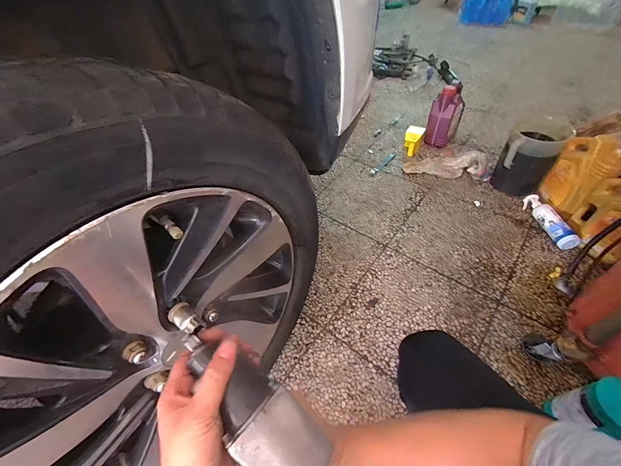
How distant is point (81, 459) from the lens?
340mm

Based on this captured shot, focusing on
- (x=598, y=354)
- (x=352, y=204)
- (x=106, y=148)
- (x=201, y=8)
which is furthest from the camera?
(x=352, y=204)

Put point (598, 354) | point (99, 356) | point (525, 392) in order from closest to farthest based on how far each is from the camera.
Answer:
point (99, 356)
point (598, 354)
point (525, 392)

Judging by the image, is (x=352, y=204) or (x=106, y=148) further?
(x=352, y=204)

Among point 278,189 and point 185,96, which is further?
point 278,189

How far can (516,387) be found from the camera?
736 mm

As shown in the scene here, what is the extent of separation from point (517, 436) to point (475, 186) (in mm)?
1089

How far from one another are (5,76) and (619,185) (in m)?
1.332

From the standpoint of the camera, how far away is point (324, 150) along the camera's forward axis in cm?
54.8

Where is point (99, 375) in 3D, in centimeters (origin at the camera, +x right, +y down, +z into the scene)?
(-23.5, 15.9, 31.6)

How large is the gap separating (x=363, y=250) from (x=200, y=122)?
843mm

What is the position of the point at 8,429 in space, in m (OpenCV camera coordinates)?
(-0.278, 0.181, 0.261)

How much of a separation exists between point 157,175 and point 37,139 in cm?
8.5

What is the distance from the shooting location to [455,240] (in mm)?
1042

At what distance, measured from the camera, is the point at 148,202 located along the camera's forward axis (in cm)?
27.1

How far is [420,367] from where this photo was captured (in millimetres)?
513

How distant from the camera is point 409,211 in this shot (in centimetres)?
114.6

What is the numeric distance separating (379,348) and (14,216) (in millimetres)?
822

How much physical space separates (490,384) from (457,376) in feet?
0.180

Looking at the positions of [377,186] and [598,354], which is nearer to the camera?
[598,354]

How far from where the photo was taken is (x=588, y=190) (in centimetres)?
92.8

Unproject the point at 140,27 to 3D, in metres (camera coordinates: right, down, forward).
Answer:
(-0.300, -0.361, 0.500)

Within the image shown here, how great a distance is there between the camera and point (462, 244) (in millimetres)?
1025
